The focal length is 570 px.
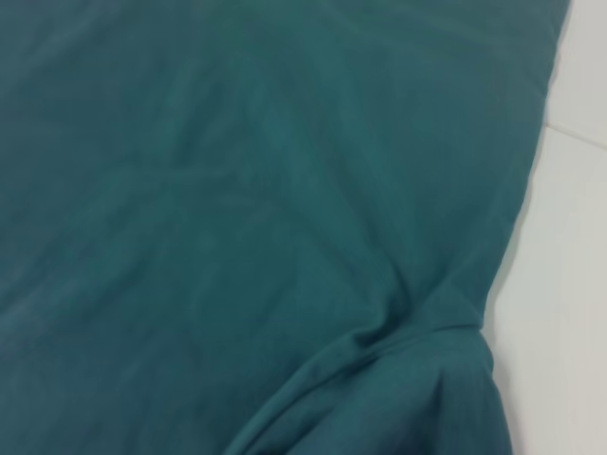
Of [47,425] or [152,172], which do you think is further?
[152,172]

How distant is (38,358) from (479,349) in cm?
15.0

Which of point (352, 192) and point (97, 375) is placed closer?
point (97, 375)

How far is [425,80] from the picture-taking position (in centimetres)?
30.1

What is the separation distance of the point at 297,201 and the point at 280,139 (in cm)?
3.6

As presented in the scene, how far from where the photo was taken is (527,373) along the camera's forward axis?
21.6 centimetres

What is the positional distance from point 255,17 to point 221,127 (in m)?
0.083

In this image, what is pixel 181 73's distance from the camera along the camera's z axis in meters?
0.280

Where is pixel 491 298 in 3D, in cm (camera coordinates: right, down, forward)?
(7.3, 2.8, 23.3)

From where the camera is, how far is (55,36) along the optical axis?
0.282m

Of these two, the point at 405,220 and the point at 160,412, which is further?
the point at 405,220

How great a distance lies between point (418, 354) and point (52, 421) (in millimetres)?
121

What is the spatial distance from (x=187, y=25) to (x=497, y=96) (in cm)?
16.6

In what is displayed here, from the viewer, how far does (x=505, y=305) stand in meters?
0.231

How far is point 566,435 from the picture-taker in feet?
0.669

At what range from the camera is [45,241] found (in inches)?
8.59

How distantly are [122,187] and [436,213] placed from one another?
0.133 m

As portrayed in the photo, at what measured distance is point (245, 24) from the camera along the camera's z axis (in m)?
0.307

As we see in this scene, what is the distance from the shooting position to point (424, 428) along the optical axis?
0.187m

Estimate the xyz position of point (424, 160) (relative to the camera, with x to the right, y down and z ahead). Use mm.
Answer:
(53, -32, 268)

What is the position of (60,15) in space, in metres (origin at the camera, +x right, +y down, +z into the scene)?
(-0.125, -0.107, 0.291)
